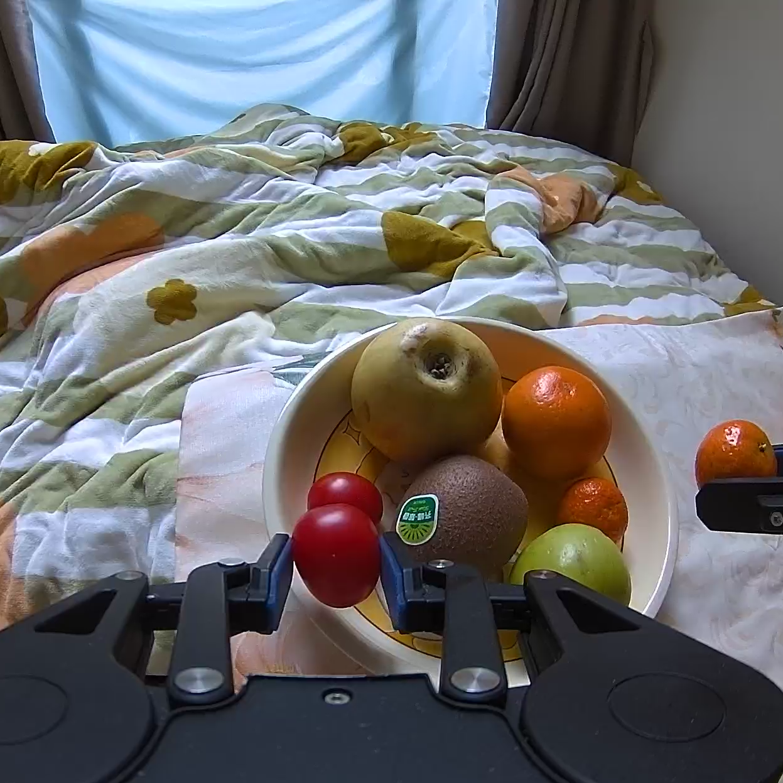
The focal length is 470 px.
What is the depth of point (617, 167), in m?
0.867
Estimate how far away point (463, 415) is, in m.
0.191
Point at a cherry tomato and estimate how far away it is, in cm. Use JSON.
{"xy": [334, 542], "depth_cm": 13.7}
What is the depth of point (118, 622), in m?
0.075
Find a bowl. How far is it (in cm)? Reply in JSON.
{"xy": [317, 437], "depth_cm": 22.6}
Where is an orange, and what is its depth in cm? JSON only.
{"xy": [554, 417], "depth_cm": 19.4}
